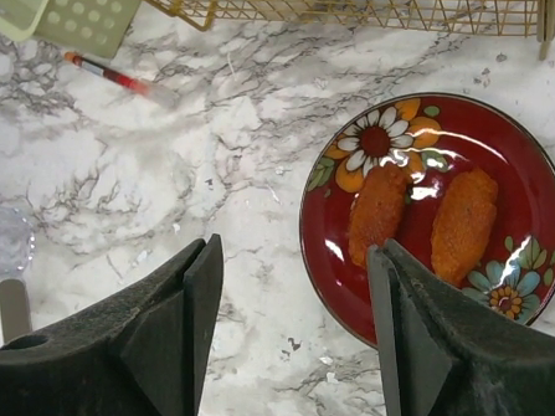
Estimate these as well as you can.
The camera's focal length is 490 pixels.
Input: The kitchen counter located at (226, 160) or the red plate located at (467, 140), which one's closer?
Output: red plate
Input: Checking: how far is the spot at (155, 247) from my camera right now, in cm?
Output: 40.7
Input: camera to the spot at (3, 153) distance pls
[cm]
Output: 51.0
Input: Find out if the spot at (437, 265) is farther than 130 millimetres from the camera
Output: Yes
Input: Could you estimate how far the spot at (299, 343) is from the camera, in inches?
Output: 13.4
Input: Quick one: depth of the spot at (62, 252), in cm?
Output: 45.8
